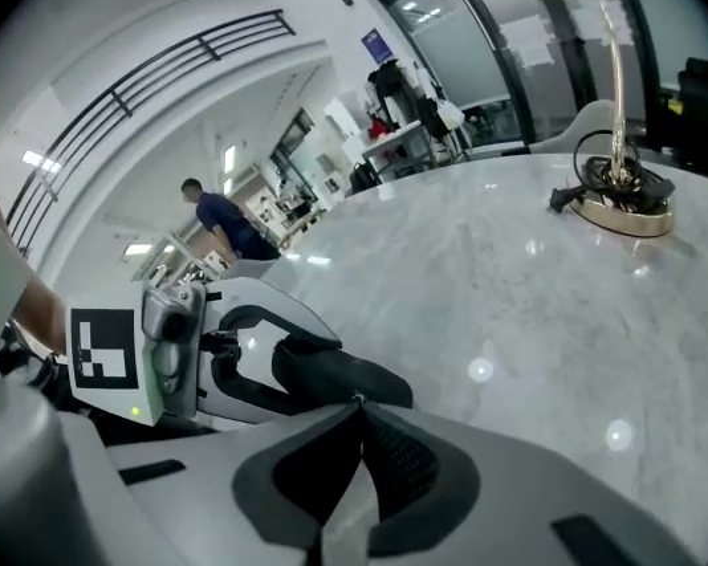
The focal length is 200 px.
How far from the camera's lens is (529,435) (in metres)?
0.076

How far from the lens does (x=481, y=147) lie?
227.1 cm

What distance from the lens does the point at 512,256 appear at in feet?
0.577

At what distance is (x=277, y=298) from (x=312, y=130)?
4.119 m

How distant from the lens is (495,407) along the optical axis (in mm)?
101

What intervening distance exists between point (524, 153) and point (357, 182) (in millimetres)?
1832

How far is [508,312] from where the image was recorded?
14.2cm

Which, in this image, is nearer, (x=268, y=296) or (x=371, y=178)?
(x=268, y=296)

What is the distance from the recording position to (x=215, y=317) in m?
0.129

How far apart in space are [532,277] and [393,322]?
0.148 metres

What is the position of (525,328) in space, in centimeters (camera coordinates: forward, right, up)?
(12.4, 13.6, -3.3)

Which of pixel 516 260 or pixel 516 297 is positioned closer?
pixel 516 297

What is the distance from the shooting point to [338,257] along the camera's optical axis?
16.63 inches

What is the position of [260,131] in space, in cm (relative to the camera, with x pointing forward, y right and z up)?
(359.1, -197.9, 322.7)

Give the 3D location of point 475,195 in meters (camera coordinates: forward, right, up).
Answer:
(0.297, 0.202, 0.153)

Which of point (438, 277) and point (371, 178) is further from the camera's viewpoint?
point (371, 178)

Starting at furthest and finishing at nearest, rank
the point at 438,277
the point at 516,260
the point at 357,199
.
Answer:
the point at 357,199 > the point at 438,277 > the point at 516,260

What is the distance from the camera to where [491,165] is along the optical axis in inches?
13.63

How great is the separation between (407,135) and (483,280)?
2.185 m

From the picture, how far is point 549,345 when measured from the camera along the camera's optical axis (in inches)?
4.09

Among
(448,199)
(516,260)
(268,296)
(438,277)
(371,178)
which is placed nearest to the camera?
(268,296)

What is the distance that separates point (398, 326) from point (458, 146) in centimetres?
319.6

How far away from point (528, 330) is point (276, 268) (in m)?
0.701
